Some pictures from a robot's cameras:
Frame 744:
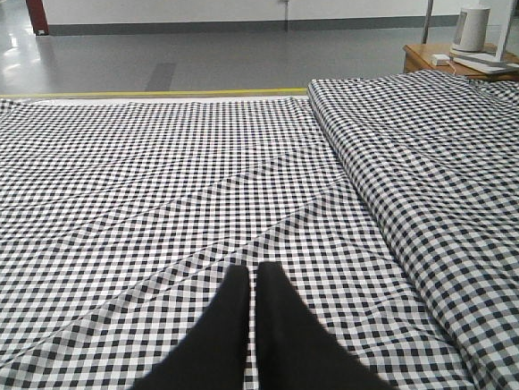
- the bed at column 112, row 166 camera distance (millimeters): 1066
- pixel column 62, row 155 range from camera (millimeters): 1122
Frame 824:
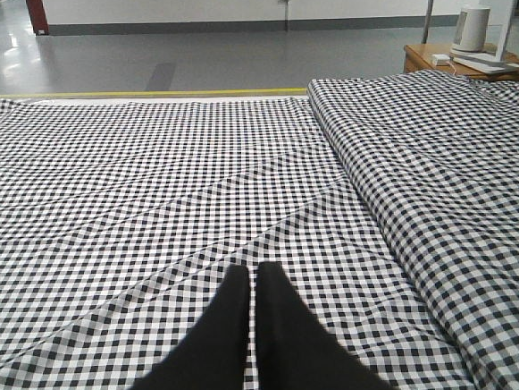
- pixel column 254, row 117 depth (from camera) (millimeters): 1319
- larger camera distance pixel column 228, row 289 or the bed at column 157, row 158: bed at column 157, row 158
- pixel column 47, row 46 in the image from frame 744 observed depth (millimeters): 4210
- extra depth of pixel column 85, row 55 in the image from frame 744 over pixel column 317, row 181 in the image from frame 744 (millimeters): 2946
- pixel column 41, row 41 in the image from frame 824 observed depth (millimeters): 4372
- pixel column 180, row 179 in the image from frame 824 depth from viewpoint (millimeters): 1010
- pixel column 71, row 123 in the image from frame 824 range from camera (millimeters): 1296
